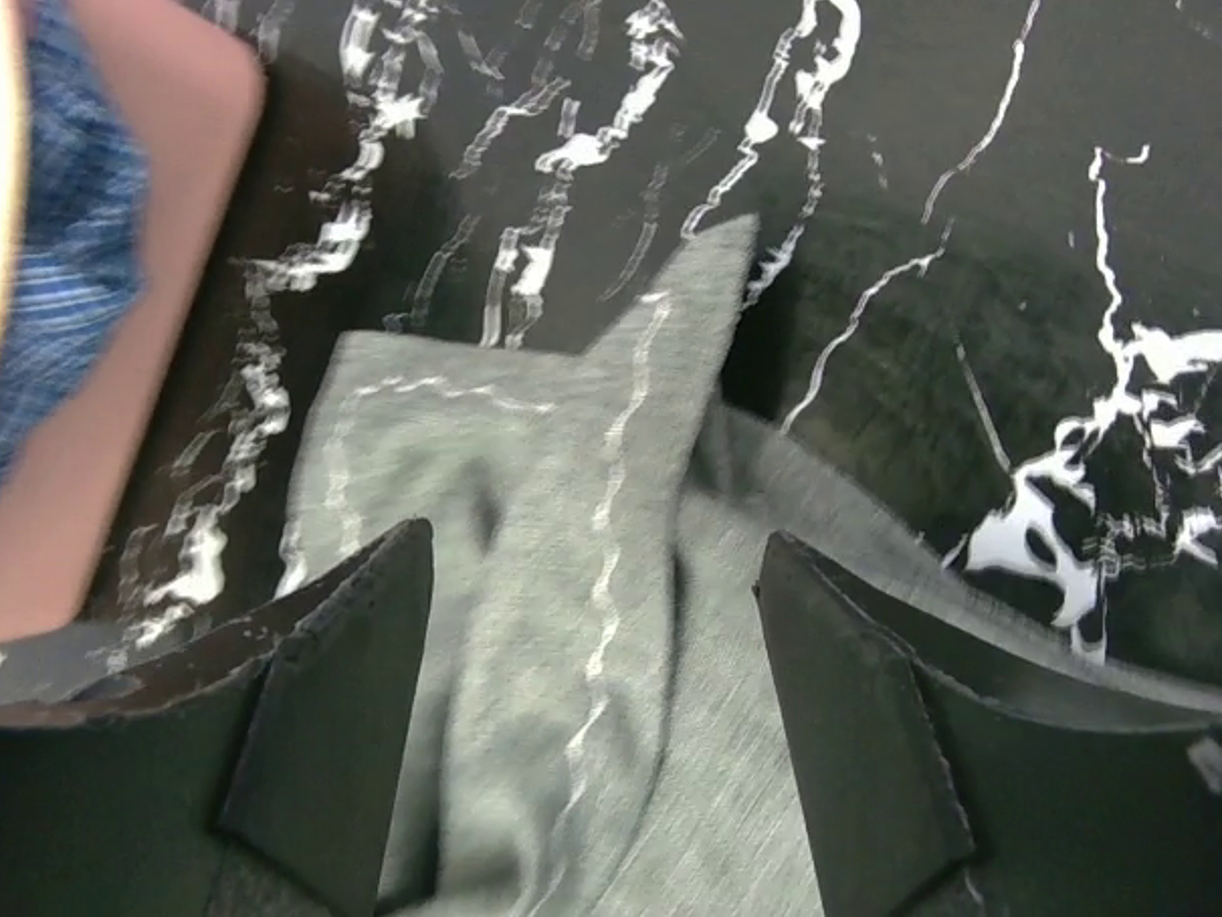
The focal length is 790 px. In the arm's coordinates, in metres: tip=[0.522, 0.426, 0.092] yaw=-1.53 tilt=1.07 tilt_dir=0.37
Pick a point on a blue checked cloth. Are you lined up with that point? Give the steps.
Blue checked cloth: at (77, 281)
Where the gripper would land, going straight down: (715, 538)
Gap right in the image ≈ -0.161 m
Gap up in the image ≈ 0.075 m
Image right, in the arm's axes = (cos(yaw), sin(yaw)) = (cos(-1.53), sin(-1.53)) = (0.041, -0.999)
Image up, in the arm's axes = (-sin(yaw), cos(yaw)) = (0.999, 0.041)
Move = gap right × image right + gap up × image up = -0.161 × (0.041, -0.999) + 0.075 × (0.999, 0.041) = (0.068, 0.164) m
Goal = tip + move = (0.522, 0.426) + (0.068, 0.164) = (0.590, 0.590) m
Length of the move = √(0.068² + 0.164²) = 0.178 m
Lined up (within 0.02 m)? 0.178 ≥ 0.02, so no
